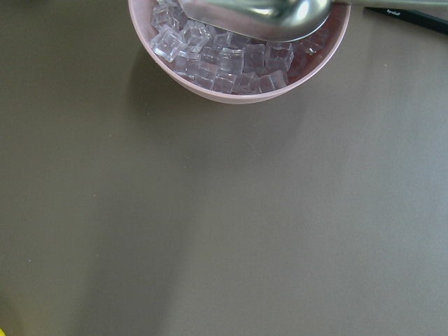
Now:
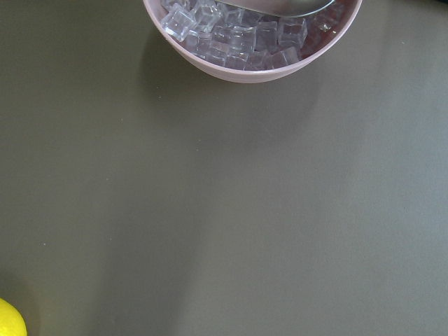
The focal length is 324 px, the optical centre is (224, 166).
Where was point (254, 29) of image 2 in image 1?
[242, 51]
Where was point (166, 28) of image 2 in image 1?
[156, 48]
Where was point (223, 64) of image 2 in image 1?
[211, 85]
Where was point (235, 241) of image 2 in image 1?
[221, 258]
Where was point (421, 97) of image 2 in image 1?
[403, 118]
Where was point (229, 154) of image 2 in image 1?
[216, 171]
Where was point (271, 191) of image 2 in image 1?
[257, 208]
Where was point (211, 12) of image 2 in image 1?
[200, 33]
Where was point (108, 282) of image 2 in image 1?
[93, 299]
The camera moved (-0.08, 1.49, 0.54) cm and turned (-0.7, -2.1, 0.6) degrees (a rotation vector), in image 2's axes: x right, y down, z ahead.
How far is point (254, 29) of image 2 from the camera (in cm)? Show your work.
In image 1: (242, 51)
Lens distortion: small
Corrected for the turn = (242, 51) rotated by (0.7, 2.1, -0.6) degrees = (253, 46)
Disparity in y = 46 - 29 = 17 px
Pixels from centre = 46 - 166 = -120 px
Depth = (focal length · move down - pixels from centre · move ahead) / disparity = (324 · 1.49 - (-120) · 0.54) / 17 = (482.76 - (-64.8)) / 17 = 547.56 / 17 = 32.2 cm
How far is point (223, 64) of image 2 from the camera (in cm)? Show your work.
In image 1: (211, 85)
Lens distortion: small
Corrected for the turn = (211, 85) rotated by (0.7, 2.1, -0.6) degrees = (222, 81)
Disparity in y = 81 - 64 = 17 px
Pixels from centre = 81 - 166 = -85 px
Depth = (focal length · move down - pixels from centre · move ahead) / disparity = (324 · 1.49 - (-85) · 0.54) / 17 = (482.76 - (-45.9)) / 17 = 528.66 / 17 = 31.1 cm
